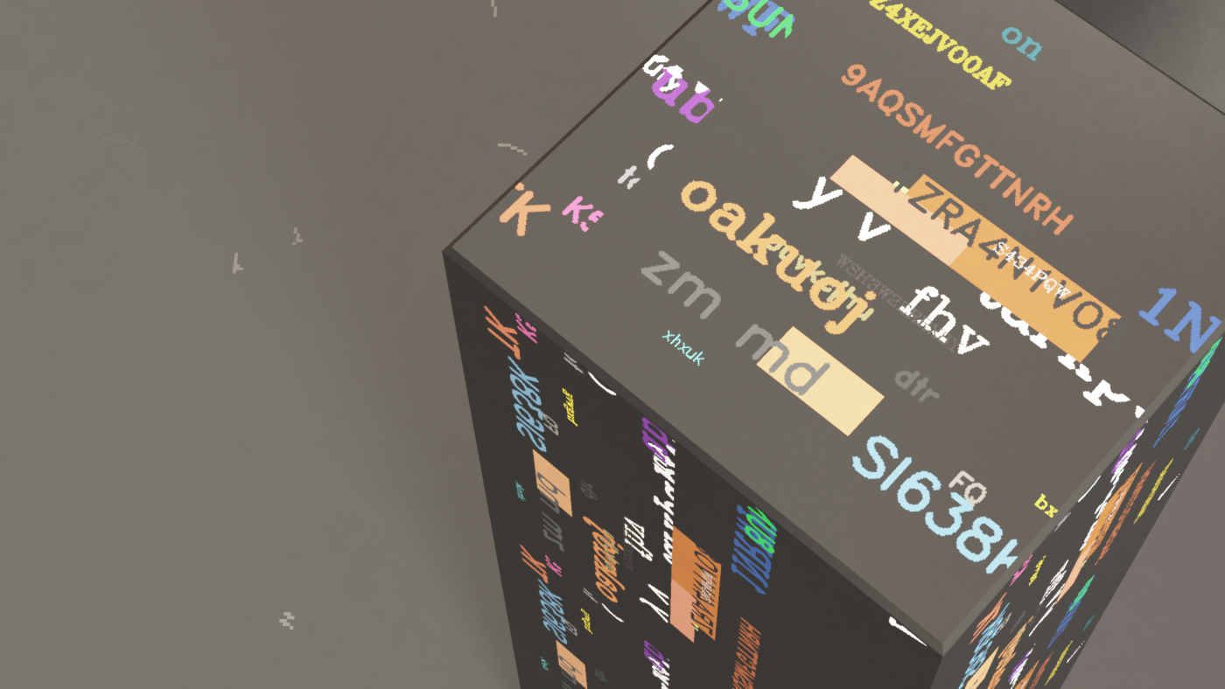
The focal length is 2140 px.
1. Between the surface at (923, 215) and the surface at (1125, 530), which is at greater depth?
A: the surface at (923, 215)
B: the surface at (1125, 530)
B
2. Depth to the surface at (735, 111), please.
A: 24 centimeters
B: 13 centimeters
A
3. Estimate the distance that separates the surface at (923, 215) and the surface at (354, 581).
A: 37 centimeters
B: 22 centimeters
B
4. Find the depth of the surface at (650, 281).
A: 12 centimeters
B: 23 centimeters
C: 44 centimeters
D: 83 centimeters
B
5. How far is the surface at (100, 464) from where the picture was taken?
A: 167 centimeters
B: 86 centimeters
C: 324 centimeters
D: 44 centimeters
D
